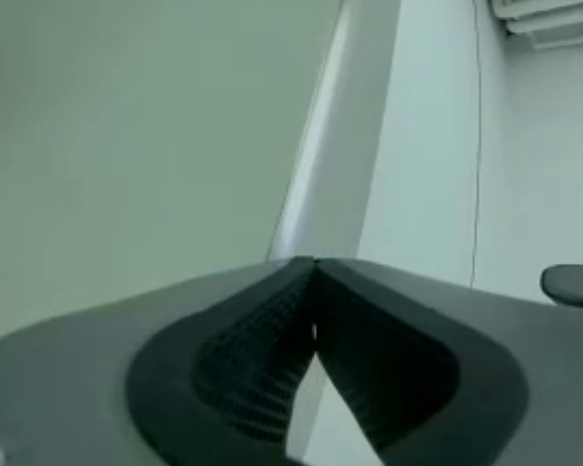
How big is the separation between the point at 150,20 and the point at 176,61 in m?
0.081

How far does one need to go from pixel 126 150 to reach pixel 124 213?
0.096 meters

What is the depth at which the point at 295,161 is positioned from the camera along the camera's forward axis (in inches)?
28.19

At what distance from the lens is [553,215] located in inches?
55.90

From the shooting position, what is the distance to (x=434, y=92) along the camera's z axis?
768 millimetres

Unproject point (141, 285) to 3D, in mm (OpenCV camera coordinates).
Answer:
(-236, 93, 530)

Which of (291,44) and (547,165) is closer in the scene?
(291,44)

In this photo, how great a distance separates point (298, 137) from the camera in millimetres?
705

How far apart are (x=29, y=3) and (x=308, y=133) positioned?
59.9cm

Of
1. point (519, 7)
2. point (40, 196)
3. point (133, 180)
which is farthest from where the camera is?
point (519, 7)

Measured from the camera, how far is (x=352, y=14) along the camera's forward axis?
0.705 meters

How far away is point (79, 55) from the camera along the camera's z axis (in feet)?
1.199

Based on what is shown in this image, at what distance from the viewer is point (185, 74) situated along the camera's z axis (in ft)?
1.597

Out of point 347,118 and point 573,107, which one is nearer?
point 347,118

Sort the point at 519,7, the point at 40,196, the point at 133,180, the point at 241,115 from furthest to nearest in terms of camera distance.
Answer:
the point at 519,7 > the point at 241,115 > the point at 133,180 > the point at 40,196

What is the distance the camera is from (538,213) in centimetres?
146.8

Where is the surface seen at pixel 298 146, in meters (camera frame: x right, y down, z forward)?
(0.014, -0.189, 0.711)

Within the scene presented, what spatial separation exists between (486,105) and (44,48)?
1.448 m

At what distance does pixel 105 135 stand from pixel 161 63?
0.480 feet

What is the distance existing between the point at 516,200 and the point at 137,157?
176.1cm

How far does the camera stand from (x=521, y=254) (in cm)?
151.2

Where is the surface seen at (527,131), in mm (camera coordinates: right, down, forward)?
(1303, -463, 1506)

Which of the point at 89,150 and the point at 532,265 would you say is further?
the point at 532,265
